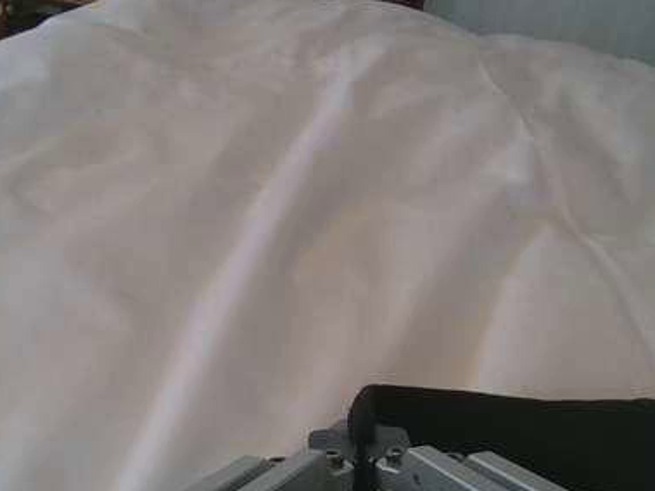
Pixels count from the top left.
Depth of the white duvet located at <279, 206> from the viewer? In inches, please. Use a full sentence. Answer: The white duvet located at <279, 206> appears at a camera distance of 15.5 in.
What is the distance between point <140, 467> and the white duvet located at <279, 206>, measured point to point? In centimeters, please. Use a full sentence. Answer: Point <140, 467> and the white duvet located at <279, 206> are 20.6 cm apart.
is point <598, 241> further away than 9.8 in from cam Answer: yes
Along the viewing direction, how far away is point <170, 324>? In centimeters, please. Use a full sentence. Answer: Seen from the camera, point <170, 324> lies at a depth of 28.1 cm.
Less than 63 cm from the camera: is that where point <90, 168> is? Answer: yes
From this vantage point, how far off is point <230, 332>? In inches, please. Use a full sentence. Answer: The distance between the lens and point <230, 332> is 11.0 in.
